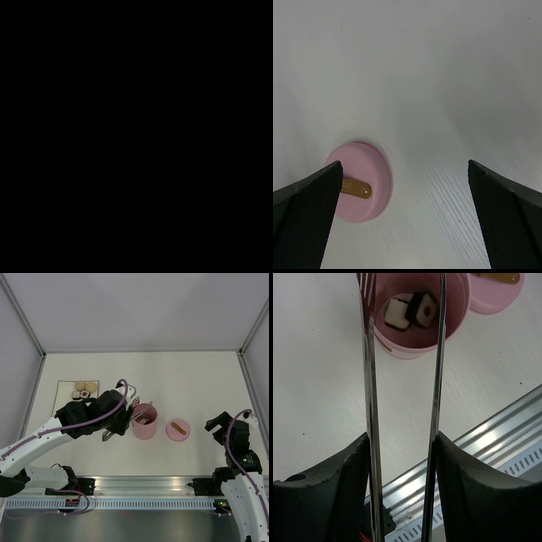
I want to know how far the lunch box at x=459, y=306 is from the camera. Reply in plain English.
The distance between the camera and the lunch box at x=459, y=306 comes out to 23.6 cm.

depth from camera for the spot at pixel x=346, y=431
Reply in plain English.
Relative to the camera, the spot at pixel x=346, y=431 sits at a depth of 38.5 cm.

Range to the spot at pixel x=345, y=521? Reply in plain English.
From the lens, the spot at pixel x=345, y=521 is about 8.2 cm away.

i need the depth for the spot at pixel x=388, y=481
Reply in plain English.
The spot at pixel x=388, y=481 sits 40.7 cm from the camera.

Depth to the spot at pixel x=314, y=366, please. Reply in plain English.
In this image, the depth of the spot at pixel x=314, y=366 is roughly 36.2 cm.

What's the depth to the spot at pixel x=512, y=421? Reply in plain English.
Measured from the camera, the spot at pixel x=512, y=421 is 40.6 cm away.

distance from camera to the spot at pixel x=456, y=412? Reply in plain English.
The spot at pixel x=456, y=412 appears at a camera distance of 39.5 cm.

